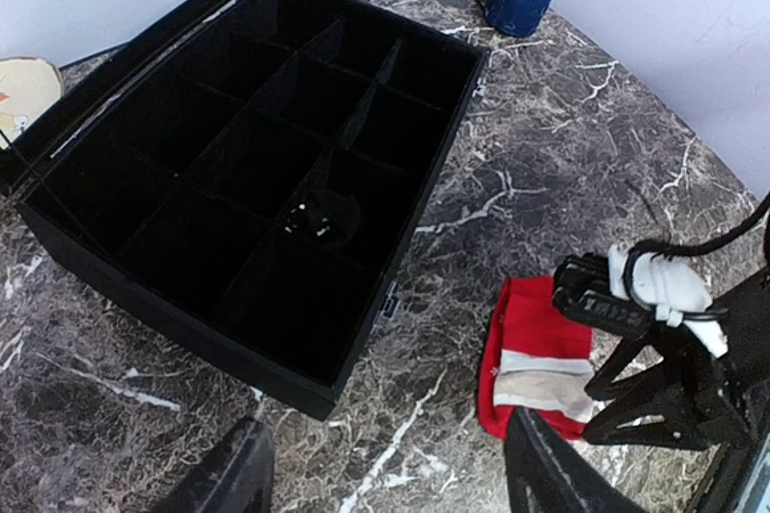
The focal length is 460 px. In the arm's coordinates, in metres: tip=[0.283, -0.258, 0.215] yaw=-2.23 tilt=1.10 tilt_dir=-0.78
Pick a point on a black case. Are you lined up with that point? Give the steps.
Black case: at (276, 91)
Going straight down, the gripper lands at: (317, 477)
Error right in the image ≈ -0.060 m
Error up in the image ≈ 0.293 m
Image right, in the arm's axes = (cos(yaw), sin(yaw)) = (cos(-2.23), sin(-2.23)) = (-0.612, -0.790)
Image up, in the arm's axes = (-sin(yaw), cos(yaw)) = (0.790, -0.612)
Move = error right × image right + error up × image up = -0.060 × (-0.612, -0.790) + 0.293 × (0.790, -0.612) = (0.268, -0.132) m
New position = tip + move = (0.283, -0.258) + (0.268, -0.132) = (0.551, -0.390) m
Distance to move = √(0.268² + (-0.132)²) = 0.299 m
Lined up (within 0.02 m)? 0.299 ≥ 0.02, so no
